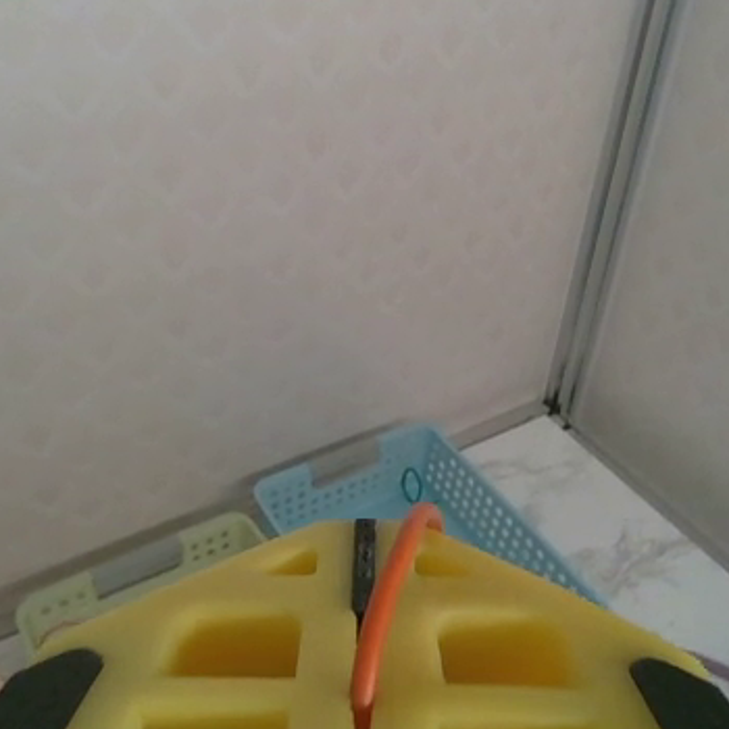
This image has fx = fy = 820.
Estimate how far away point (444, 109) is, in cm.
71.7
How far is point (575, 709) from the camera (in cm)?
5.8
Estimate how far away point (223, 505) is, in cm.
84.2
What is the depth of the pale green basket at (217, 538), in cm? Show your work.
Actual size ~ 20.7 cm
Opposite edges: (20, 630), (248, 518)
Size in the image = sqrt((248 - 20)**2 + (630 - 518)**2) = 254 px
Depth = focal length * actual size / size in the image = 820 * 20.7 / 254 = 66.8 cm
